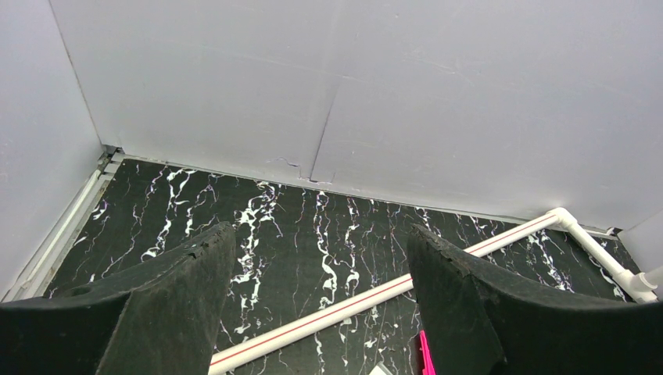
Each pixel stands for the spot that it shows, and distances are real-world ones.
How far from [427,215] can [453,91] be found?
0.869 ft

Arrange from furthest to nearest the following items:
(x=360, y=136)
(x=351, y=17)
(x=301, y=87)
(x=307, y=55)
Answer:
(x=360, y=136), (x=301, y=87), (x=307, y=55), (x=351, y=17)

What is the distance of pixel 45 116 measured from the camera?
1.568 feet

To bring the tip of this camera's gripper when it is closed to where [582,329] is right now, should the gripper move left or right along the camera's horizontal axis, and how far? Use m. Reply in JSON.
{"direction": "right", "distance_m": 0.040}

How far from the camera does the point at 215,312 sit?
0.12 m

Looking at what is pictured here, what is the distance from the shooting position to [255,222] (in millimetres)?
595

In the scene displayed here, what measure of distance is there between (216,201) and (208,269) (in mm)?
513

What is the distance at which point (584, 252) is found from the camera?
732mm

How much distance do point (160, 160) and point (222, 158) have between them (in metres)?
0.12

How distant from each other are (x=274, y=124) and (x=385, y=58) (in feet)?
0.70

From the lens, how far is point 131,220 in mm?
542

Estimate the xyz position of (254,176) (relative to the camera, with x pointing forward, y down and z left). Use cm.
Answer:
(66.2, -2.9, 13.8)

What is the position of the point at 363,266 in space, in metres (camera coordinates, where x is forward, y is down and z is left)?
(0.584, 0.131, -0.065)

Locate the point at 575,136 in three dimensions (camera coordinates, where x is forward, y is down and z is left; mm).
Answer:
(612, -100, -460)

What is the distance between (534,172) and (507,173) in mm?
55

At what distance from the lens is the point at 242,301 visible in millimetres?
499

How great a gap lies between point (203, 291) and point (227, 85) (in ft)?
1.59

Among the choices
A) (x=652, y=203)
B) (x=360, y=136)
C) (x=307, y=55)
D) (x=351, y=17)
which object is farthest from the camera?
(x=652, y=203)

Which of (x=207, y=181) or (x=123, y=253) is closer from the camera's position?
(x=123, y=253)

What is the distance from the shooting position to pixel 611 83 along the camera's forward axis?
53.9 cm

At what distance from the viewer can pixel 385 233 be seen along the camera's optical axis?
0.64 metres

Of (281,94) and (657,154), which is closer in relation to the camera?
(281,94)

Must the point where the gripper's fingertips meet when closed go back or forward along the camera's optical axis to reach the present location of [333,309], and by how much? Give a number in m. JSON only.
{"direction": "forward", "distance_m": 0.348}

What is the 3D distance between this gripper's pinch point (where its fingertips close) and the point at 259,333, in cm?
38.4

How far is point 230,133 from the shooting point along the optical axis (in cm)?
60.4

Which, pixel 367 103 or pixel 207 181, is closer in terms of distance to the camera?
pixel 367 103

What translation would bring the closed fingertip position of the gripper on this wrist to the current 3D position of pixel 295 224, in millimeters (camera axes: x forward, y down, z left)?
(461, 43, 51)
